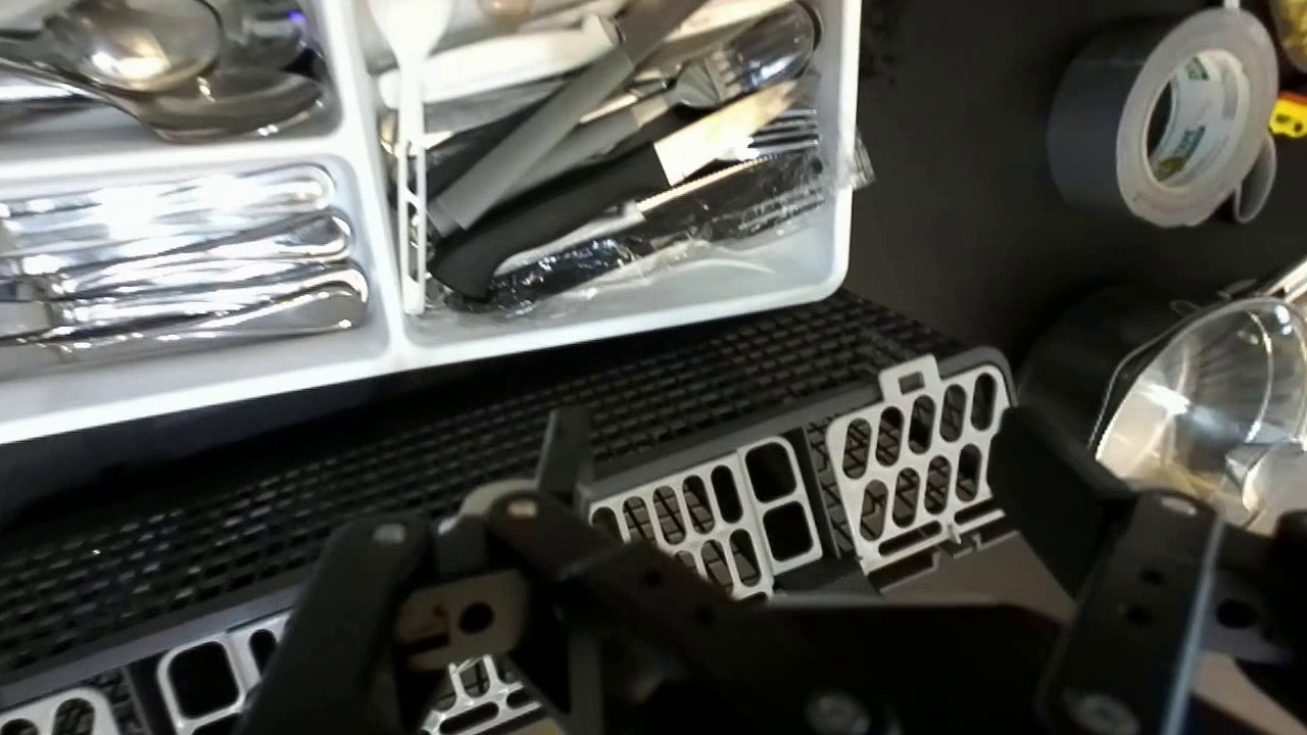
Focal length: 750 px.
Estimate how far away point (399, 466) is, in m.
0.329
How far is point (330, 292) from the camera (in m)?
0.336
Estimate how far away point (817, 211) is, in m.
0.374
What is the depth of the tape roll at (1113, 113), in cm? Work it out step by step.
Actual span ≈ 13.0 cm
Edges: (1052, 106), (1269, 123)
Span in the image = √((1269 − 1052)² + (123 − 106)²) = 218 px
Depth = focal length × actual span ÷ span in the image = 750 × 13.0 ÷ 218 = 44.7 cm
